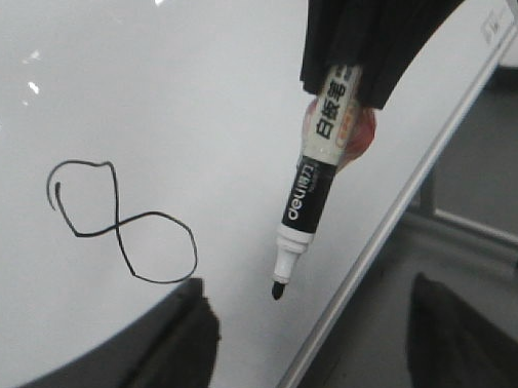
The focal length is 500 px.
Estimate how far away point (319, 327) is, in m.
0.467
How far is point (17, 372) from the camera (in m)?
0.317
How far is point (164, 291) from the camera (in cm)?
37.7
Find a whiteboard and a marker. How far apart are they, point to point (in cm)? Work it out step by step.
Whiteboard: pixel (175, 88), depth ≈ 38.9 cm
Marker: pixel (332, 119), depth ≈ 17.9 cm
Gap across the image ≈ 12.7 cm
Depth gap = 38.9 − 17.9 = 21.0 cm
Total distance = √(gap across the image² + depth gap²) = √(12.7² + 21.0²) = 24.5 cm
